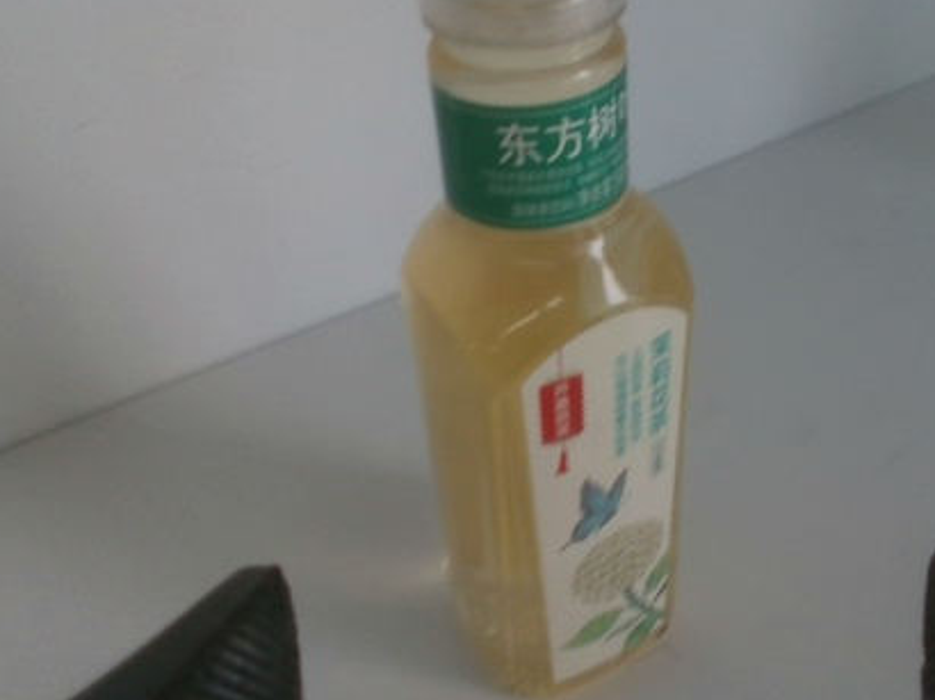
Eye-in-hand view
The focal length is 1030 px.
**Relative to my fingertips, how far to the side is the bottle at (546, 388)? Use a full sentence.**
The sideways correction needed to align the end effector with the bottle at (546, 388) is 0.012 metres left.

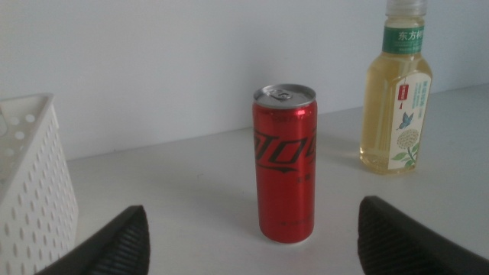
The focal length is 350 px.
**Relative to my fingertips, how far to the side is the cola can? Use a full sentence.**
The sideways correction needed to align the end effector with the cola can is 0.031 metres right.

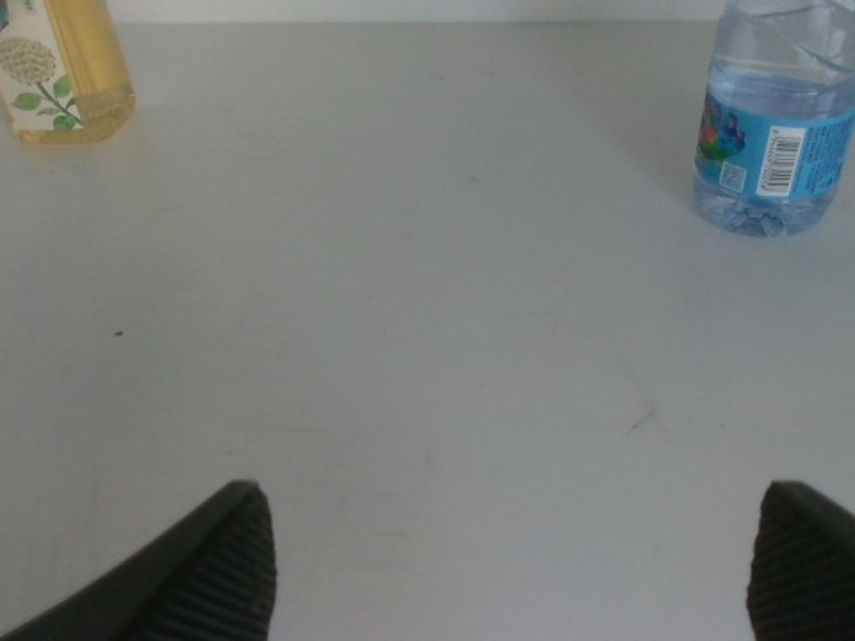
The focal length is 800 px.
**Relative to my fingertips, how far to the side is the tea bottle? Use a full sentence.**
The sideways correction needed to align the end effector with the tea bottle is 0.220 metres left.

